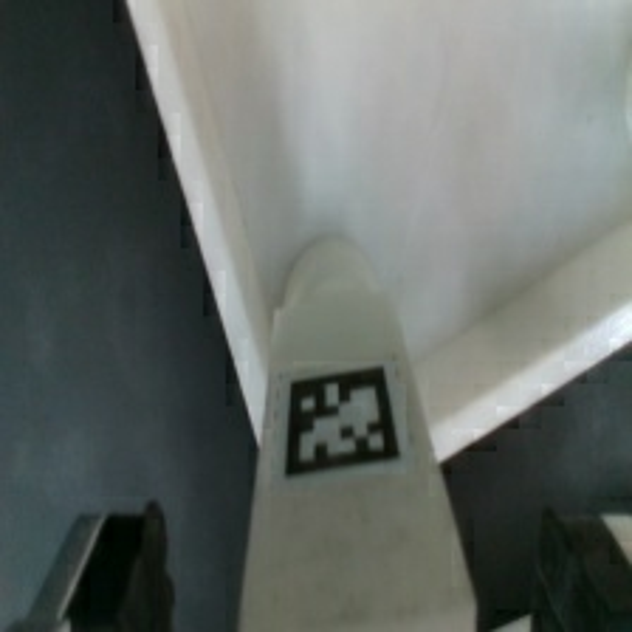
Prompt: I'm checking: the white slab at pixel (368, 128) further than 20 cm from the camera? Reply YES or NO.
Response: NO

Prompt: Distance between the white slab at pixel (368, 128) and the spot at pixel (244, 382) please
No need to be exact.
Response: 6 cm

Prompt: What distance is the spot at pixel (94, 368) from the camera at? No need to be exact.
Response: 15 cm

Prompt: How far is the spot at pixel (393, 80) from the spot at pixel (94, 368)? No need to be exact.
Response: 11 cm

